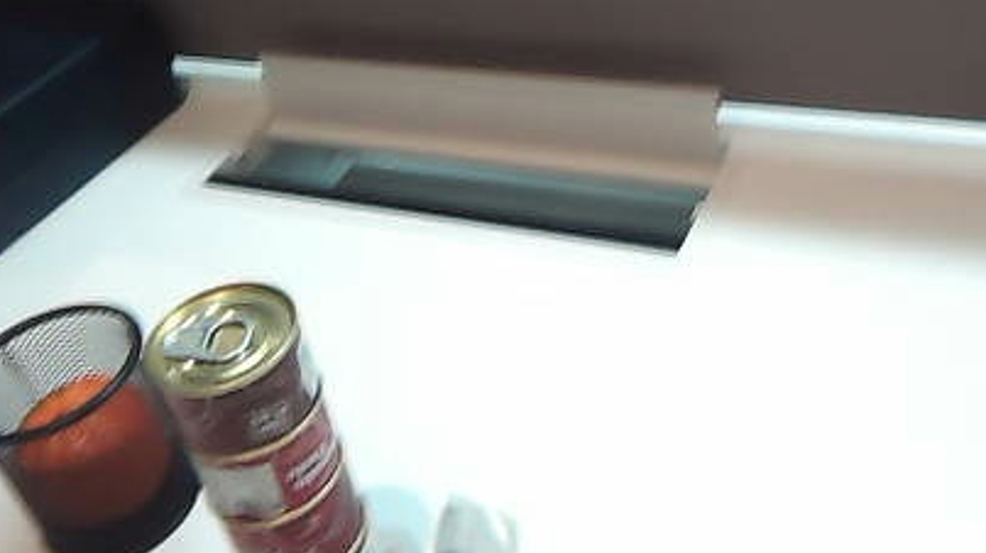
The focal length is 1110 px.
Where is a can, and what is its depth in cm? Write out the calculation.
Location: (226, 358)
Edges: (197, 294), (271, 440)
Span in the image = √((271 - 197)² + (440 - 294)²) = 164 px
Physical span ≈ 6.3 cm
Distance = focal length × physical span / span in the image = 1110 × 6.3 / 164 = 42.6 cm
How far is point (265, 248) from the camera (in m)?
0.750
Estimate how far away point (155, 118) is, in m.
0.912
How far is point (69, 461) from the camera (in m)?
0.514
